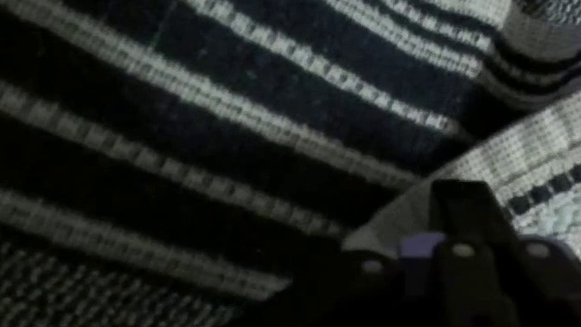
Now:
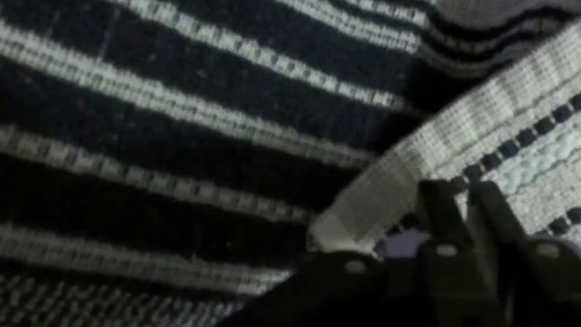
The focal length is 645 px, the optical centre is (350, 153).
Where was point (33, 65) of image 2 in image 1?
[85, 47]
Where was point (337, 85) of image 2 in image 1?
[389, 102]
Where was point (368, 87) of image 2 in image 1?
[422, 108]
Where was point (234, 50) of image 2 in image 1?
[286, 55]
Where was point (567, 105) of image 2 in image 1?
out of view
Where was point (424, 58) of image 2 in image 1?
[484, 85]
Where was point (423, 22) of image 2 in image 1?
[486, 47]
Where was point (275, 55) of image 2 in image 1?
[328, 65]
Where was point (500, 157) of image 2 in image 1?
[551, 191]
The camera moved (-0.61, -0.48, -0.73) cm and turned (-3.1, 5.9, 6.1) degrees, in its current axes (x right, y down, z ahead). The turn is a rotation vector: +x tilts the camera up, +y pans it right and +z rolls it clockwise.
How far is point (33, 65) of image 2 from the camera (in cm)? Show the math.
Same point in image 1: (85, 47)
Lens distortion: small
Corrected for the turn = (85, 47) rotated by (3.1, -5.9, -6.1) degrees = (-12, 39)
Disparity in x = -12 - 33 = -45 px
Pixels from centre = -12 - 350 = -362 px
Depth = (focal length * move right - pixels from centre * move ahead) / disparity = (645 * (-0.61) - (-362) * (-0.73)) / (-45) = (-393.45 - 264.26) / (-45) = -657.71 / (-45) = 14.6 cm
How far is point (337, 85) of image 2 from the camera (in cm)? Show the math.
Same point in image 1: (389, 102)
Lens distortion: small
Corrected for the turn = (389, 102) rotated by (3.1, -5.9, -6.1) degrees = (315, 66)
Disparity in x = 315 - 337 = -22 px
Pixels from centre = 315 - 350 = -35 px
Depth = (focal length * move right - pixels from centre * move ahead) / disparity = (645 * (-0.61) - (-35) * (-0.73)) / (-22) = (-393.45 - 25.55) / (-22) = -419 / (-22) = 19.0 cm
